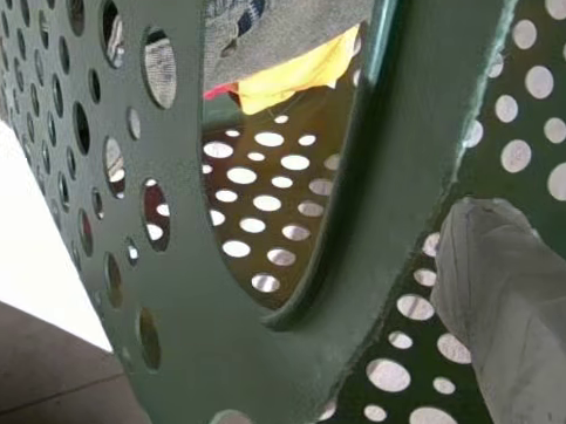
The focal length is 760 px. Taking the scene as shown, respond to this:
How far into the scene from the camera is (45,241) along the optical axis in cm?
54.7

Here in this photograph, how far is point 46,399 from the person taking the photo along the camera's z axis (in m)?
0.608

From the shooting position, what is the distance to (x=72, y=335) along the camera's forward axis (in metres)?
0.598

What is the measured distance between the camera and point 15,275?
54.0cm
